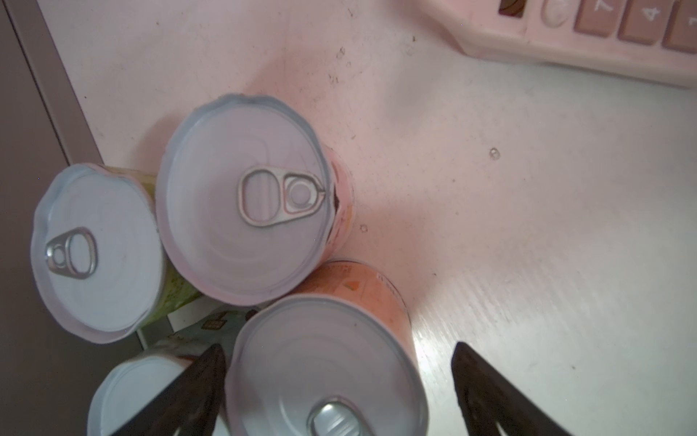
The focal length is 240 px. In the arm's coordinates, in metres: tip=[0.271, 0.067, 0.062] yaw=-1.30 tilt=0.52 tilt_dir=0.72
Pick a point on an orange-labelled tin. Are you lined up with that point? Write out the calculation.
Orange-labelled tin: pixel (324, 370)
Spot straight below the gripper: (331, 357)
Error right in the image ≈ -0.001 m
Error up in the image ≈ -0.001 m
Image right, in the arm's axes = (cos(yaw), sin(yaw)) = (cos(-1.30), sin(-1.30)) = (0.267, -0.964)
Image up, in the arm's axes = (-sin(yaw), cos(yaw)) = (0.964, 0.267)
Move = error right * image right + error up * image up = -0.001 * (0.267, -0.964) + (-0.001) * (0.964, 0.267) = (-0.001, 0.001) m
Goal = tip + move = (0.271, 0.067) + (-0.001, 0.001) = (0.270, 0.068) m
Length of the move = sqrt((-0.001)^2 + 0.001^2) = 0.001 m
Lined up (within 0.02 m)? 0.001 < 0.02, so yes
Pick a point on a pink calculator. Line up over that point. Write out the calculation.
Pink calculator: pixel (585, 30)
Spot straight below the gripper: (331, 357)
Error right in the image ≈ 0.099 m
Error up in the image ≈ 0.122 m
Image right, in the arm's axes = (cos(yaw), sin(yaw)) = (cos(-1.30), sin(-1.30)) = (0.267, -0.964)
Image up, in the arm's axes = (-sin(yaw), cos(yaw)) = (0.964, 0.267)
Move = error right * image right + error up * image up = 0.099 * (0.267, -0.964) + 0.122 * (0.964, 0.267) = (0.144, -0.063) m
Goal = tip + move = (0.271, 0.067) + (0.144, -0.063) = (0.415, 0.004) m
Length of the move = sqrt(0.144^2 + (-0.063)^2) = 0.157 m
Lined up to begin with (within 0.02 m)? 0.157 >= 0.02, so no
